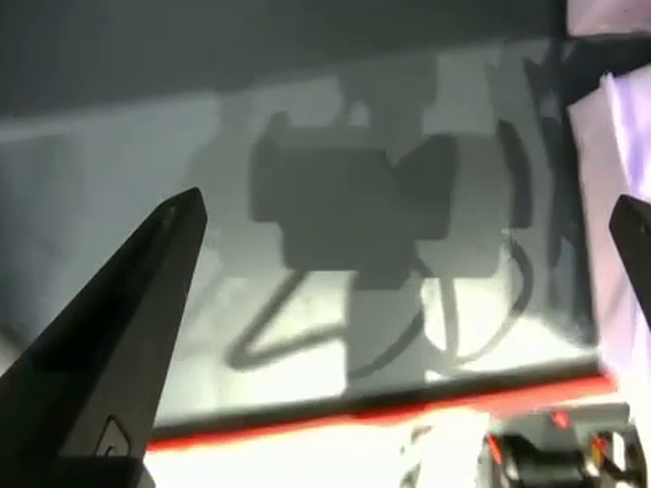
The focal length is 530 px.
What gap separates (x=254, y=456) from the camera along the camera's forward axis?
0.714 feet

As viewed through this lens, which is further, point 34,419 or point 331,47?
point 331,47

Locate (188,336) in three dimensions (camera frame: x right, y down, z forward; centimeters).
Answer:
(-5.3, 3.7, 21.2)

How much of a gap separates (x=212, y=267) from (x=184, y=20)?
96mm

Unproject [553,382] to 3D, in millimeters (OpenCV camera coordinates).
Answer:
(93, 57, 207)

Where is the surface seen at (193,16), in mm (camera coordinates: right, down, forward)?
(-51, -88, 205)

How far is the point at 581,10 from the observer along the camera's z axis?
177mm

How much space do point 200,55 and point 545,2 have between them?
0.135 m

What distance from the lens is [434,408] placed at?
0.686 ft

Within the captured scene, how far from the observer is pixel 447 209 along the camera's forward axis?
0.202 m

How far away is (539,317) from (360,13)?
13.9 cm

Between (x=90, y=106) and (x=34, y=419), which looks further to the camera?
(x=90, y=106)

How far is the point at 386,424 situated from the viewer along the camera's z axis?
21.1 cm

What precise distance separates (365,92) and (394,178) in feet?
0.116

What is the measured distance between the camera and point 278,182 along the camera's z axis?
0.207 metres

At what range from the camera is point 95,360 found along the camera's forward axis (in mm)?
85

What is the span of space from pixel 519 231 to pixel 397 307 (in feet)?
0.186

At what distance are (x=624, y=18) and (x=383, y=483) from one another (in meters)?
0.206

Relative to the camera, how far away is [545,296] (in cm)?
20.3

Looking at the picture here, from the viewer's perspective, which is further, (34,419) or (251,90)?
(251,90)

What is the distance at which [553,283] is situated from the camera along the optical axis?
202 mm
